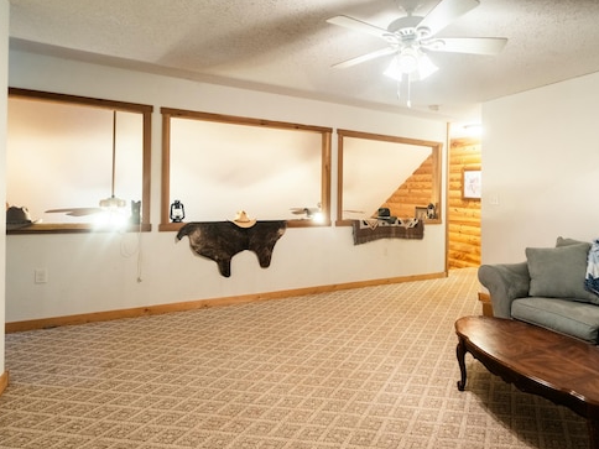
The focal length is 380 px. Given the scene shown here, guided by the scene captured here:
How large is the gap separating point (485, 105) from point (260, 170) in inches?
122

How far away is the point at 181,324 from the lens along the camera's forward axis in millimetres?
3665

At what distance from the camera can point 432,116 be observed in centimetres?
563

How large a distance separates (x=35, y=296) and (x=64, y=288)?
231 millimetres

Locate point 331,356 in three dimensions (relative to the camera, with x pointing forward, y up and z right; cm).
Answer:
(291, -101, 24)

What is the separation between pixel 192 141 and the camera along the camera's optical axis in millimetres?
4995

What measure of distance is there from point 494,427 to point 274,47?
3.04 m

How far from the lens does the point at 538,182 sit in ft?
13.4

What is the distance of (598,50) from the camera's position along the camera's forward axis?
10.00 ft

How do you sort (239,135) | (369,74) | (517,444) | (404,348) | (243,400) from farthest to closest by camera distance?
(239,135) > (369,74) > (404,348) > (243,400) > (517,444)

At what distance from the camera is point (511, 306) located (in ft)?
9.62

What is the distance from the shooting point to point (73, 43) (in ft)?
10.4

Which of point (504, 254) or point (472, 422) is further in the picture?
point (504, 254)

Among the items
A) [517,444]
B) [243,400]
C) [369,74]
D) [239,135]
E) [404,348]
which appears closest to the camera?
[517,444]

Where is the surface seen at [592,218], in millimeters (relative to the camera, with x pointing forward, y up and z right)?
(3641, 59, 2822)

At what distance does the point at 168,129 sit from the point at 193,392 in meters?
2.70

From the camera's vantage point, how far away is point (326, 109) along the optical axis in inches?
195

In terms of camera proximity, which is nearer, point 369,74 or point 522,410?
point 522,410

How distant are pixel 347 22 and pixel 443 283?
444 cm

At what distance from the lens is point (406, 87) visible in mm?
4218

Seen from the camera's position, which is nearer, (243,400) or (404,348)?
(243,400)

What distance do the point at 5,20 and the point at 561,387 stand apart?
3.62 m

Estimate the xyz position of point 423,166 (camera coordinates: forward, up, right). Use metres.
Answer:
(7.18, 1.09, 2.34)
